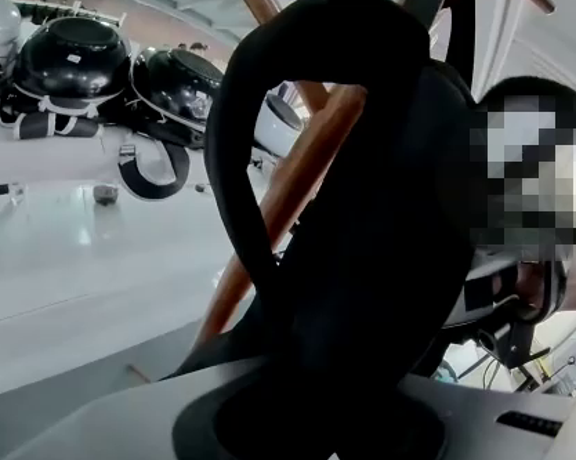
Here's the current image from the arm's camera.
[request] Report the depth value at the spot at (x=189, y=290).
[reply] 0.680 meters
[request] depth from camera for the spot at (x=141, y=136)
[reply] 0.445 meters
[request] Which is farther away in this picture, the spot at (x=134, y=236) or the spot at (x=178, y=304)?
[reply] the spot at (x=134, y=236)
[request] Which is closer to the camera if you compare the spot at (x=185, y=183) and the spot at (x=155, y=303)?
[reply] the spot at (x=185, y=183)
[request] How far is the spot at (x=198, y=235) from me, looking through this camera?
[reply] 0.899 meters
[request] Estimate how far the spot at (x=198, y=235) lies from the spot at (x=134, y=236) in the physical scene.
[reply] 0.261 meters
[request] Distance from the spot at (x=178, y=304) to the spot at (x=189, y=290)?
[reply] 0.068 meters
